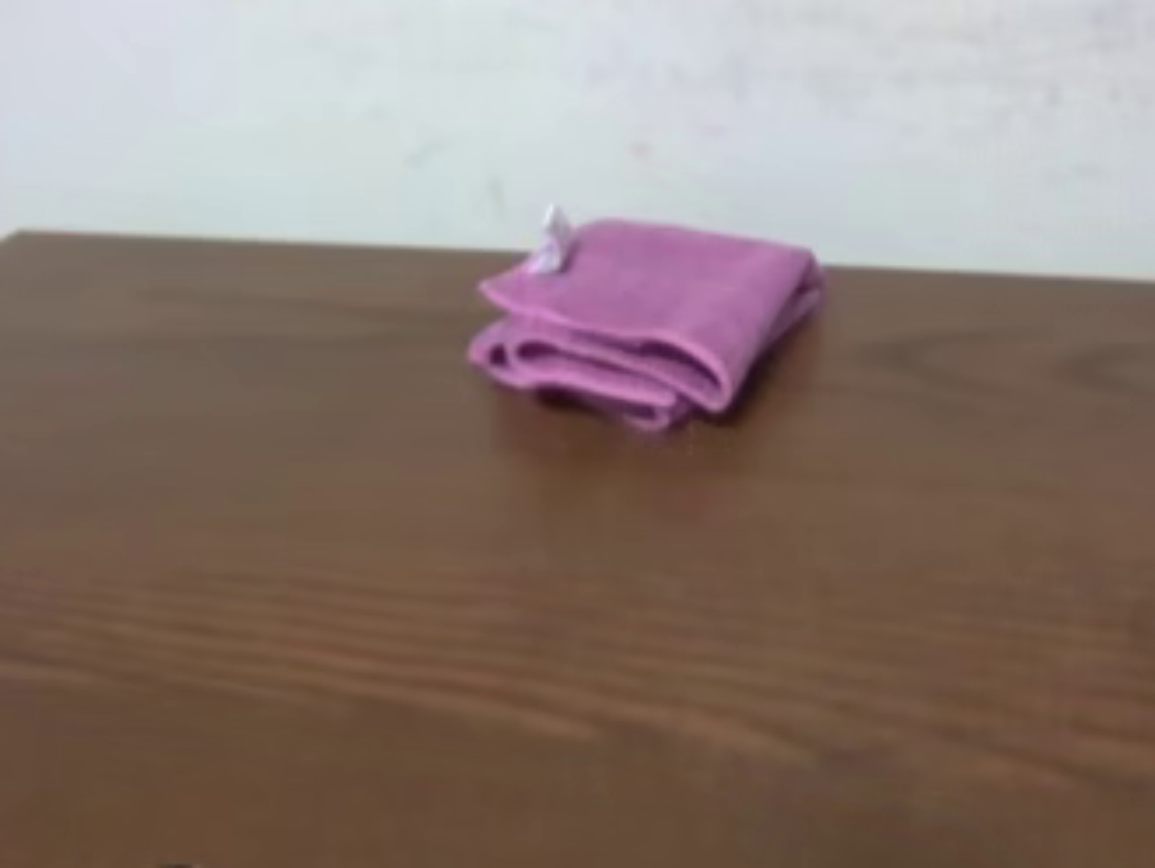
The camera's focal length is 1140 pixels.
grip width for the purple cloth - 4.6 in
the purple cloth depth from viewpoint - 17.8 in
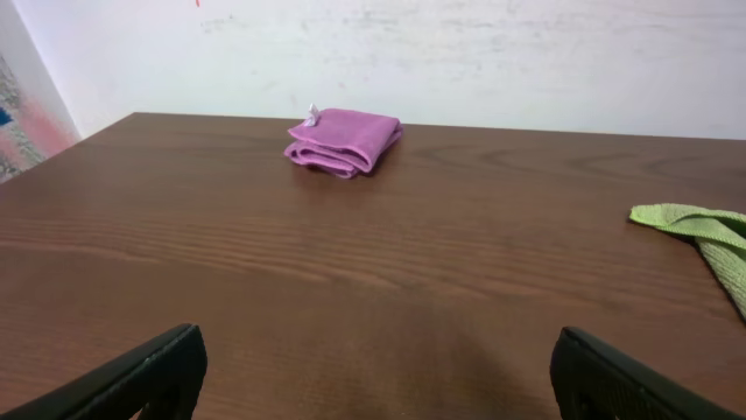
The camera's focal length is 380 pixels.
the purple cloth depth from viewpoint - 17.8 in
